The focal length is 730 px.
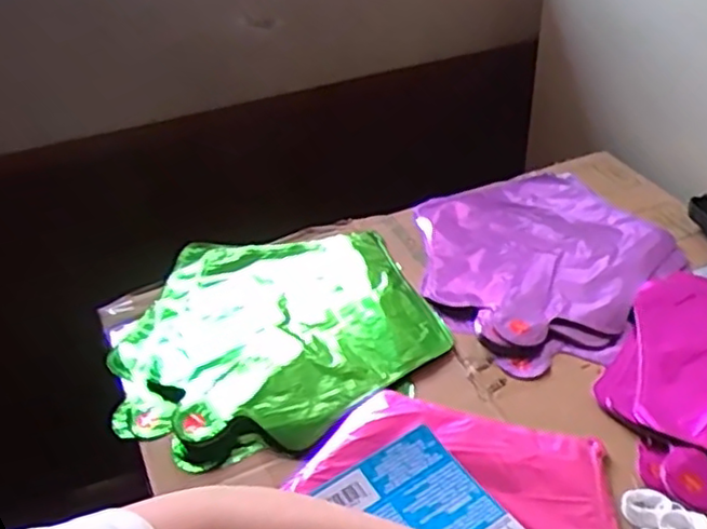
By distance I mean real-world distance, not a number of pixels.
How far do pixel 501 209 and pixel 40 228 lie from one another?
0.697 metres

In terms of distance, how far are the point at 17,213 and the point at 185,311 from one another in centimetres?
52.6

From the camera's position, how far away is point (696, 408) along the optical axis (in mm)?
530

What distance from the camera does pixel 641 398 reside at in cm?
54.1

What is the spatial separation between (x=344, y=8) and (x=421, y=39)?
0.210 m

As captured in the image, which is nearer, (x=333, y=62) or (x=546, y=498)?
(x=546, y=498)

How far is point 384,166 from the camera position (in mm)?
1203

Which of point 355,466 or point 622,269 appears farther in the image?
point 622,269

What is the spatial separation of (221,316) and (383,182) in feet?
2.060

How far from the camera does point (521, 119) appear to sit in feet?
3.776

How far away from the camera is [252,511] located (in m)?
0.360

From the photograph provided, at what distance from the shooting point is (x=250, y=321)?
645mm

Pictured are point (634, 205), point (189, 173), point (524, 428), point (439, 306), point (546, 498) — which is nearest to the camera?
point (546, 498)

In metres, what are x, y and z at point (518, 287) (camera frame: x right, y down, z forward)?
(0.147, 0.021, 0.649)

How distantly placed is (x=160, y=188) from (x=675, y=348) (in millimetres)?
779

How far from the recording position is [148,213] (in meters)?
1.133

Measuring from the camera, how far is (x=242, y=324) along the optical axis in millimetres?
645

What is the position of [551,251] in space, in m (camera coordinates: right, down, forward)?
(0.187, -0.013, 0.684)

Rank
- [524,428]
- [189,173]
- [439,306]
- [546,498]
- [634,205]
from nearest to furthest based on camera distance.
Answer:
1. [546,498]
2. [524,428]
3. [439,306]
4. [634,205]
5. [189,173]

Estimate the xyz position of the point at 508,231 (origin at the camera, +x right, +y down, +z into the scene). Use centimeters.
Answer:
(15.2, -3.2, 71.2)

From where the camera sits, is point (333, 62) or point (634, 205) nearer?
point (634, 205)

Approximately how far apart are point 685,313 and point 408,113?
0.623 m

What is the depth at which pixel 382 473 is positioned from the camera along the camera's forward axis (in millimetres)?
495
